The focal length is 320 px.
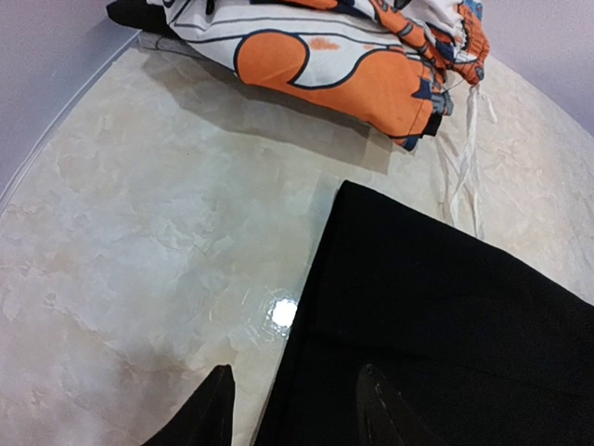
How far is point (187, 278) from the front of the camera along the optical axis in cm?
16.7

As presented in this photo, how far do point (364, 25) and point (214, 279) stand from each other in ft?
0.604

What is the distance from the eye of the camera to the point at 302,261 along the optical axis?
0.606 feet

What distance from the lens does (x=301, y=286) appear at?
17.9 centimetres

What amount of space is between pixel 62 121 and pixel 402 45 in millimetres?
255

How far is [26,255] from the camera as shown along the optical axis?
0.484ft

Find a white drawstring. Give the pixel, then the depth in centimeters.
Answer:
(471,137), 21.3 centimeters

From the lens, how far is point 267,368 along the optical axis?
15.6cm

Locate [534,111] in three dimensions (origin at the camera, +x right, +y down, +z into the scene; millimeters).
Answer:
(335, -149, 338)

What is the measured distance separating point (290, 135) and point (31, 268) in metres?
0.198

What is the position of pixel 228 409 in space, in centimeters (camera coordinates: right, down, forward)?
(-2.1, 6.0, 8.6)

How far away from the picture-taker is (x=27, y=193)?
0.161 metres

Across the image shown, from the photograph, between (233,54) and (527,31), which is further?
(527,31)

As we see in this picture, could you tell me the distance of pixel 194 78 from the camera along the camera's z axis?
22.6 centimetres

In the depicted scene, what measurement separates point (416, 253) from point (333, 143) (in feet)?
0.319

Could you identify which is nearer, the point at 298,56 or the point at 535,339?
the point at 298,56

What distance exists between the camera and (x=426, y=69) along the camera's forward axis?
0.648ft

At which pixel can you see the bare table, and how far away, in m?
[140, 232], 0.171 m

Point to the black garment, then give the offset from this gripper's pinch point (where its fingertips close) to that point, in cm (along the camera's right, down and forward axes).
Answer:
(445, 316), offset (9.8, 1.1, 9.1)
